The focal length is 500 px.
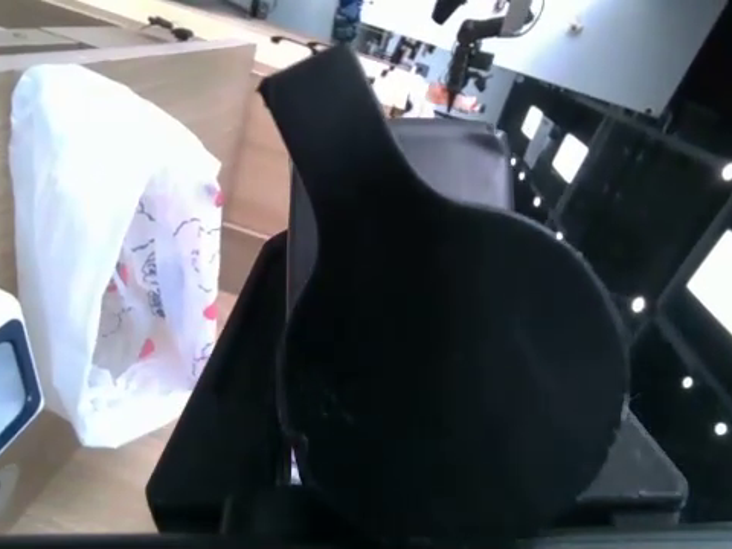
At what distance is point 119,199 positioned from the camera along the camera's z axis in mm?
333

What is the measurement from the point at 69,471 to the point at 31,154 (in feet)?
1.327

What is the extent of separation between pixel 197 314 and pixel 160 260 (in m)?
0.070

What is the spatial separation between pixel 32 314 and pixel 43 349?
0.029 metres

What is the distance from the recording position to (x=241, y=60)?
2.397ft

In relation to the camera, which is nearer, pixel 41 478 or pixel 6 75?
pixel 6 75

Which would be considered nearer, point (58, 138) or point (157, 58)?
point (58, 138)

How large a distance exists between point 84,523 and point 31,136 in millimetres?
421

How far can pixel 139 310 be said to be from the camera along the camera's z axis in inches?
20.71

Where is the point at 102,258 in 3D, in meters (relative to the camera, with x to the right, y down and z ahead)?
(-0.185, -0.011, 0.338)

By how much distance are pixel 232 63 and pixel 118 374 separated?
1.480 feet

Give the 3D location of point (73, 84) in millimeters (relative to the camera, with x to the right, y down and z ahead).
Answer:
(-201, -131, 328)

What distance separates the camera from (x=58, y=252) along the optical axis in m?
0.341

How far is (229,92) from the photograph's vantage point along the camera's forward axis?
73.0 cm

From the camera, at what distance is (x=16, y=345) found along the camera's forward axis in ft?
1.029

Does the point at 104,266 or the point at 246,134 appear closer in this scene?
the point at 104,266

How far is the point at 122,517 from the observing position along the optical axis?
540 millimetres

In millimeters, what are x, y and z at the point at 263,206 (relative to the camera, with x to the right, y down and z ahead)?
(-189, -123, 900)

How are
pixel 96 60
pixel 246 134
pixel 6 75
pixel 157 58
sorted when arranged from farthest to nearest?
1. pixel 246 134
2. pixel 157 58
3. pixel 96 60
4. pixel 6 75

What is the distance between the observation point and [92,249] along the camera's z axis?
0.337 m

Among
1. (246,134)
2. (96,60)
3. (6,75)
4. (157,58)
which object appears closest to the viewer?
(6,75)

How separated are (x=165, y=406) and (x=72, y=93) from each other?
34.1 centimetres

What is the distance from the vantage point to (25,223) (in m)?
0.345
